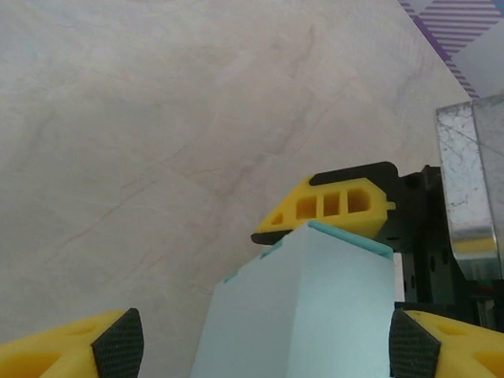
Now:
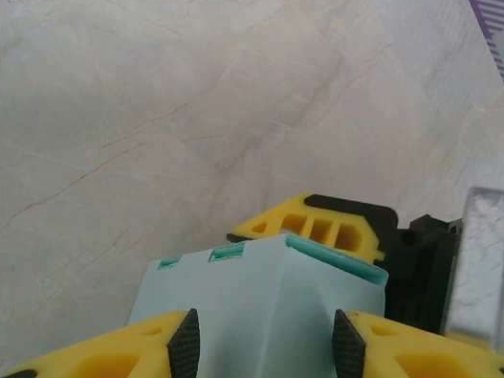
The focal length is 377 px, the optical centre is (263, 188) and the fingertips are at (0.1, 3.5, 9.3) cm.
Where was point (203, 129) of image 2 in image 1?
[202, 165]
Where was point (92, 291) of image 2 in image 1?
[128, 301]
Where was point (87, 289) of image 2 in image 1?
[124, 300]
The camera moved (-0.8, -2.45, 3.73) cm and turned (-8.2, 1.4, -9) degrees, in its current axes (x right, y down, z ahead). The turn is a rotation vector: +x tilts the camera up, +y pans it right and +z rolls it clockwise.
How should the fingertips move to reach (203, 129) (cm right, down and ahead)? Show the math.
Match in image 1: (202, 165)
Lens distortion: small
With the camera's turn undone = (202, 165) rotated by (8.2, -1.4, 9) degrees = (200, 100)
Disparity in y = 100 − 129 = -29 px
Pixels from centre = 100 − 188 = -88 px
Depth = (focal length × move down − pixels from centre × move ahead) / disparity = (377 × (-2.45) − (-88) × 3.73) / (-29) = (-923.65 − (-328.24)) / (-29) = -595.41 / (-29) = 20.5 cm
Right of the camera = (x − centre x) × depth / focal length = (203 − 263) × 20.5 / 377 = -3.3 cm
Down from the camera = (y − centre y) × depth / focal length = (129 − 188) × 20.5 / 377 = -3.2 cm
From the fingertips = (right, down, depth) − fingertips = (-3.3, -3.2, 20.5) − (0.1, 3.5, 9.3) = (-3.4, -6.7, 11.2) cm
Between the fingers? no
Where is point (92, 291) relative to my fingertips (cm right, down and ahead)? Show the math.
Match in image 1: (128, 301)
Lens distortion: small
With the camera's turn undone = (128, 301) rotated by (8.2, -1.4, 9) degrees = (110, 223)
Disparity in y = 223 − 291 = -68 px
Pixels from centre = 223 − 188 = 35 px
Depth = (focal length × move down − pixels from centre × move ahead) / disparity = (377 × (-2.45) − 35 × 3.73) / (-68) = (-923.65 − 130.55) / (-68) = -1054.2 / (-68) = 15.5 cm
Right of the camera = (x − centre x) × depth / focal length = (92 − 263) × 15.5 / 377 = -7.0 cm
Down from the camera = (y − centre y) × depth / focal length = (291 − 188) × 15.5 / 377 = 4.2 cm
From the fingertips = (right, down, depth) − fingertips = (-7.0, 4.2, 15.5) − (0.1, 3.5, 9.3) = (-7.1, 0.7, 6.2) cm
Between the fingers? no
